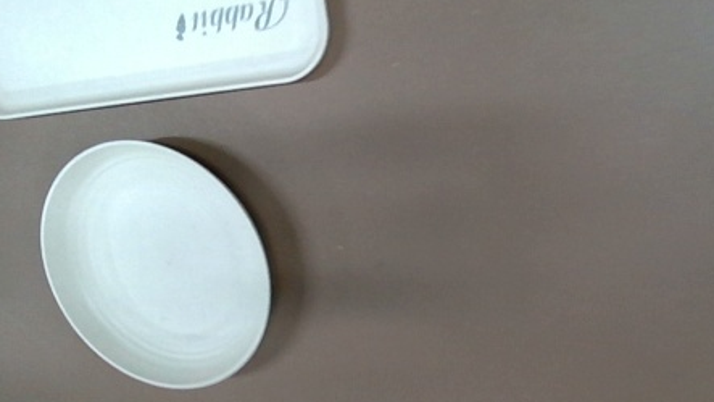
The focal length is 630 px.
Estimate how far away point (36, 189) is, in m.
0.51
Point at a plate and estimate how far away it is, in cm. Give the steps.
Pixel: (157, 265)
Edges: (62, 170), (248, 357)
Span in the image = sqrt((248 - 62)^2 + (357 - 170)^2) = 264 px
Real span: about 19.7 cm
Distance from the camera = focal length * real span / span in the image = 630 * 19.7 / 264 = 47.0 cm
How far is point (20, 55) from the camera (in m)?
0.46
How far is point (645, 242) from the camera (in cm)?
39.7
